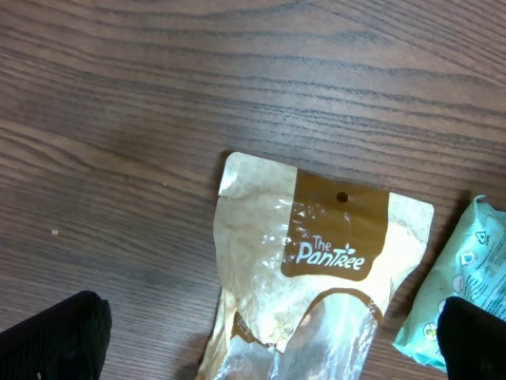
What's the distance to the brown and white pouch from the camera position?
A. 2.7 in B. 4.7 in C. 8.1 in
C
